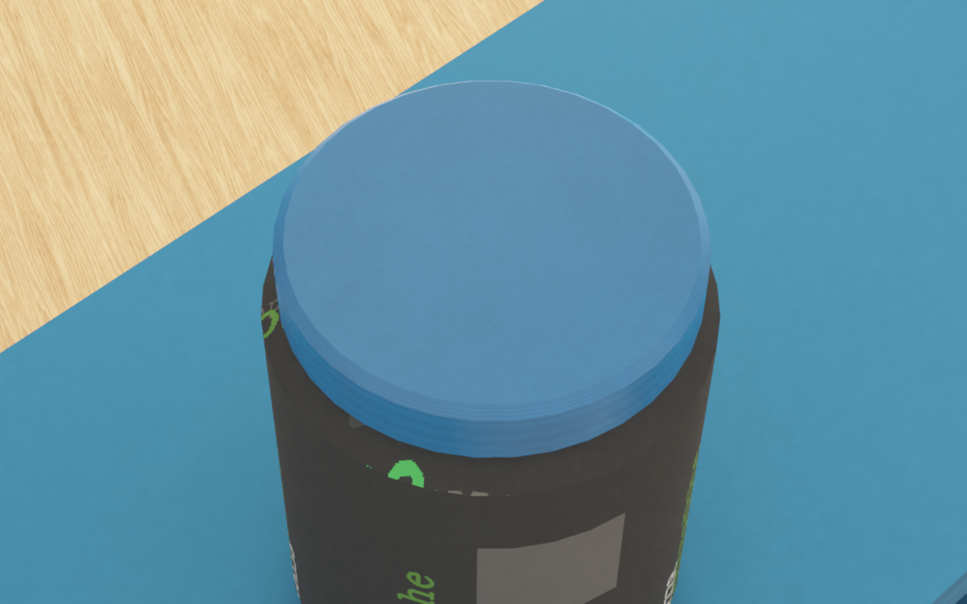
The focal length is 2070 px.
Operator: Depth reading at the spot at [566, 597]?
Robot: 391 mm
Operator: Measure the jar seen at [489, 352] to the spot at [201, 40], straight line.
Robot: 2562 mm
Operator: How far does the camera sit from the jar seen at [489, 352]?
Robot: 351 mm
